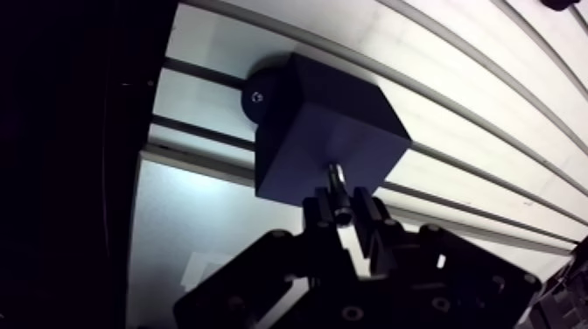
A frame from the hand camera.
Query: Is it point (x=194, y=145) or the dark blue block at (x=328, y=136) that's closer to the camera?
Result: dark blue block at (x=328, y=136)
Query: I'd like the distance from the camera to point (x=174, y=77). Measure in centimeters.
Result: 22.8
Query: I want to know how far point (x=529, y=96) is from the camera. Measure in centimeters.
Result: 26.3
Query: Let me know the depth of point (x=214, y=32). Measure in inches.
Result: 8.3
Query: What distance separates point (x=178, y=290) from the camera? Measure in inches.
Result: 15.5
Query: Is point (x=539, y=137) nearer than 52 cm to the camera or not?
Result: Yes.
